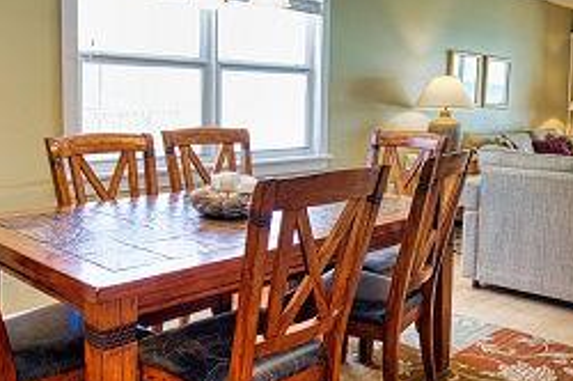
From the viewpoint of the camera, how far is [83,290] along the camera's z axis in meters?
1.63

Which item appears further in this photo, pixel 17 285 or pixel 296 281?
pixel 17 285

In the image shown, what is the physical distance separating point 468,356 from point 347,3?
2.82 meters

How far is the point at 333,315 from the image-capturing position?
6.23 ft

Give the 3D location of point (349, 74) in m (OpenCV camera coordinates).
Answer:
(0.50, -0.92, 4.80)

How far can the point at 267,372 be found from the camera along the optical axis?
5.92ft

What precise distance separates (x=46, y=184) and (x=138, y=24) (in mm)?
1048

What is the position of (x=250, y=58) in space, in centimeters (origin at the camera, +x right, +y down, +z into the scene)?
(-23, -91, 423)

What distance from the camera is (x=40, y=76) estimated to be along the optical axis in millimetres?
3297

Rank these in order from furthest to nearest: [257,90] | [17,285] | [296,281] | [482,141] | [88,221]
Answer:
[482,141], [257,90], [17,285], [296,281], [88,221]

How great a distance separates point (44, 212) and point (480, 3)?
486 centimetres

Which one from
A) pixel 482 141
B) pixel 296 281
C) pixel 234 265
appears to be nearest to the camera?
pixel 234 265

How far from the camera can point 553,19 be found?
279 inches

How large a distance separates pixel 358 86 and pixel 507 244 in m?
1.82

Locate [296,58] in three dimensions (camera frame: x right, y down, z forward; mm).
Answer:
(86, -973, 4511)

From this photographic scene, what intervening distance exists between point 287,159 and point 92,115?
1.41 m

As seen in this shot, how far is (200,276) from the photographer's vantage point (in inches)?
69.5

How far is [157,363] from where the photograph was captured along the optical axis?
1898mm

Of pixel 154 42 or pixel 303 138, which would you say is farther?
pixel 303 138

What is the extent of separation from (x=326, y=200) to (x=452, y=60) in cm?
442

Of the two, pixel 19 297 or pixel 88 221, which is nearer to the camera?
pixel 88 221

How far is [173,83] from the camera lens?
3894 mm

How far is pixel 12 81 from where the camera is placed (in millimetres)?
3210
